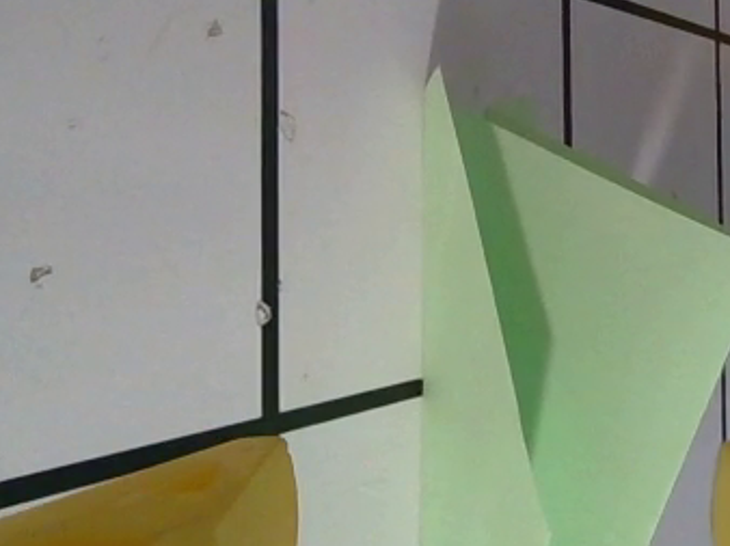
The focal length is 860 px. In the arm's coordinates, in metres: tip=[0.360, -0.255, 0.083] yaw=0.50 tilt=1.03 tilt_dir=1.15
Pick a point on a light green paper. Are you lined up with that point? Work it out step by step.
Light green paper: at (484, 534)
Where the gripper would land, going straight down: (140, 404)
Error right in the picture ≈ 0.055 m
Error up in the picture ≈ -0.030 m
Picture right, in the arm's axes = (cos(yaw), sin(yaw)) = (cos(0.50), sin(0.50)) = (0.878, 0.479)
Picture up, in the arm's axes = (-sin(yaw), cos(yaw)) = (-0.479, 0.878)
Move = error right × picture right + error up × picture up = 0.055 × (0.878, 0.479) + (-0.030) × (-0.479, 0.878) = (0.063, 0.000) m
Target = tip + move = (0.360, -0.255) + (0.063, 0.000) = (0.423, -0.255) m
Distance to move = √(0.063² + 0.000²) = 0.063 m
Lined up (within 0.02 m)? 0.063 ≥ 0.02, so no
